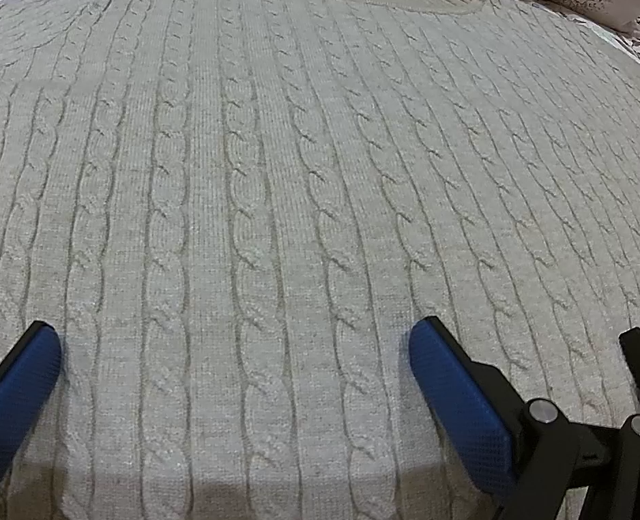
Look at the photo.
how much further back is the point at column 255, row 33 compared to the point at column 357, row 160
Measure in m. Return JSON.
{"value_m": 0.050}
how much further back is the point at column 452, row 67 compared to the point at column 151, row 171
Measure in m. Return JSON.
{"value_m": 0.080}
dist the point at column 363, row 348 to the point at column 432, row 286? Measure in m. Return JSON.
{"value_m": 0.030}
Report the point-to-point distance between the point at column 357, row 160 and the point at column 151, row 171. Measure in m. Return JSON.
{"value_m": 0.074}
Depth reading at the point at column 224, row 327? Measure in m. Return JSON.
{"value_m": 0.109}
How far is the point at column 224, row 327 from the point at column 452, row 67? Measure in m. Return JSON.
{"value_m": 0.192}
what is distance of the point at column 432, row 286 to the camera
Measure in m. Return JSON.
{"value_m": 0.126}
